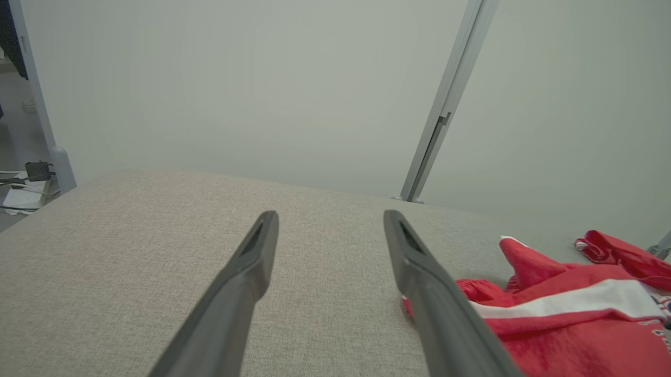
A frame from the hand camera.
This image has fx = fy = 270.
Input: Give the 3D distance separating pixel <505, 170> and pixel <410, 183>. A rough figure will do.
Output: Just about 28 centimeters.
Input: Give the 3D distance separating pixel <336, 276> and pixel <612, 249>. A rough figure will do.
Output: Just about 45 centimeters.
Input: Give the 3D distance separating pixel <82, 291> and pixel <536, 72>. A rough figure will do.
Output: Just about 91 centimeters.
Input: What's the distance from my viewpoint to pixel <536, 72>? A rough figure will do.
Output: Estimated at 64 centimeters.
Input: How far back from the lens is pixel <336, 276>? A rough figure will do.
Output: I'd say 28 centimeters.
